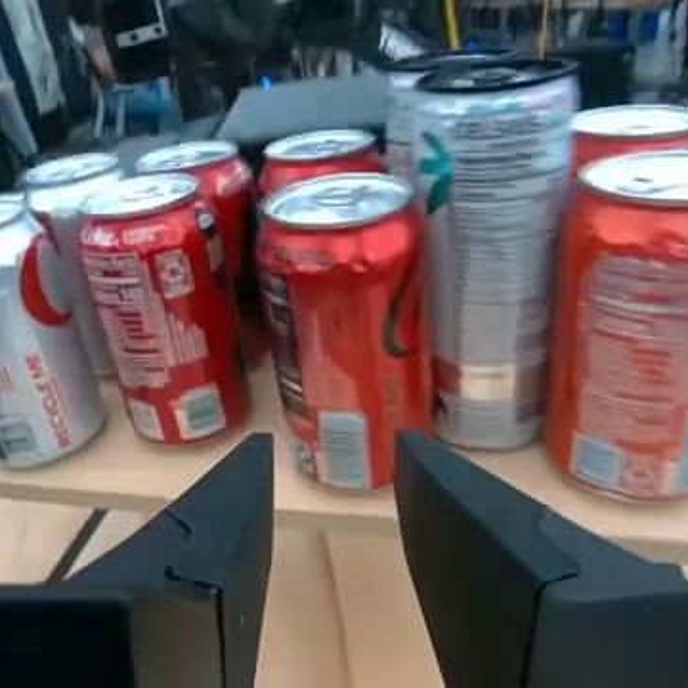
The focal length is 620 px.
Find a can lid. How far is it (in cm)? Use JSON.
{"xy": [335, 201], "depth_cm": 22.4}
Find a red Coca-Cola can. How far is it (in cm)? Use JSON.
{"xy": [148, 241], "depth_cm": 25.2}
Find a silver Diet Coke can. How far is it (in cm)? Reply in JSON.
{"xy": [64, 180], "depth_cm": 31.9}
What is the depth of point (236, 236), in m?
0.312
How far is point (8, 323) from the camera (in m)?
0.268
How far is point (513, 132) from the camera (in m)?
0.204
